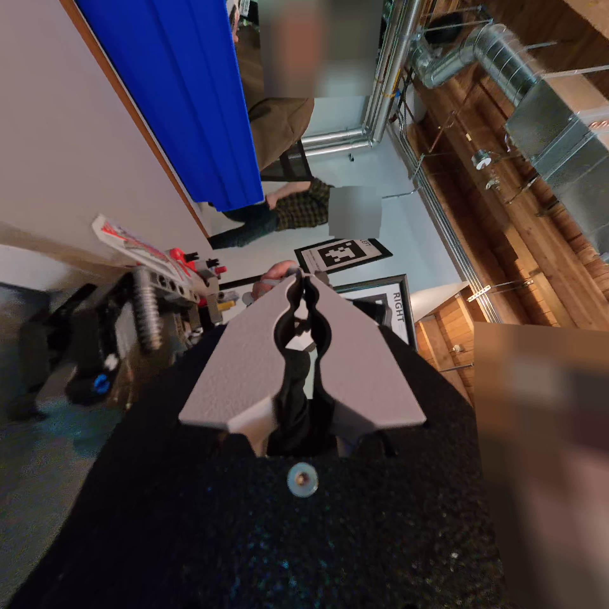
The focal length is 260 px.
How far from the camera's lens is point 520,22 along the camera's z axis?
2358 millimetres

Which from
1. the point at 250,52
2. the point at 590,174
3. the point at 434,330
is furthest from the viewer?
the point at 434,330

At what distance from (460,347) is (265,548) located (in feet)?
15.667

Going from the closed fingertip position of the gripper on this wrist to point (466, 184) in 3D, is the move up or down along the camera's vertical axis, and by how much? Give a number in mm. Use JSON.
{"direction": "up", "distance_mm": 1537}

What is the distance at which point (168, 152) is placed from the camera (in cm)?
29.9

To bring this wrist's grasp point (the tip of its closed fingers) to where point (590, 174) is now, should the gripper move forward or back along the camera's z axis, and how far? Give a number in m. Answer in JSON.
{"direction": "forward", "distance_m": 1.269}

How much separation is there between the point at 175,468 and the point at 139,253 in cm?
11.3

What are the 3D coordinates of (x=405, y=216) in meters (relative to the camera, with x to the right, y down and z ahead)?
(1.304, -1.144, 3.309)

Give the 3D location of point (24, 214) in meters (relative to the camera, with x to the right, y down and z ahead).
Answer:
(-0.121, -0.039, 0.110)

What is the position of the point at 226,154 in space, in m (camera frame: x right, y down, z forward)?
(-0.094, -0.180, 0.307)

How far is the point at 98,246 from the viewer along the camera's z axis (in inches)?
5.99

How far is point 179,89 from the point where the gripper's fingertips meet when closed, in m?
0.235

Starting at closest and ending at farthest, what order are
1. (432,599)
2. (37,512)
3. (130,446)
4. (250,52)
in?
(432,599) < (130,446) < (37,512) < (250,52)

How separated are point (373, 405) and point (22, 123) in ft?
0.629

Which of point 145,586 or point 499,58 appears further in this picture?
point 499,58

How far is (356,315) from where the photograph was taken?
0.102 metres

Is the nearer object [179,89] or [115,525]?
[115,525]

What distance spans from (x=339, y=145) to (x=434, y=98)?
1.179m

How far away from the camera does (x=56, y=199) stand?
12.9cm

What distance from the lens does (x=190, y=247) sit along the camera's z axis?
12.55 inches

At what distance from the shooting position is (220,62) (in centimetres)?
22.1

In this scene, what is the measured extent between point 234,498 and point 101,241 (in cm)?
17.2

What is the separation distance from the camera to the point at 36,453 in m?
0.095

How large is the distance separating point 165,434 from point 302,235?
3.239m

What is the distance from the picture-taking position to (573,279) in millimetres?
2172

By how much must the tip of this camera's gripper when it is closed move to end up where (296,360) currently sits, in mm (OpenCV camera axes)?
(-12, 94, 212)
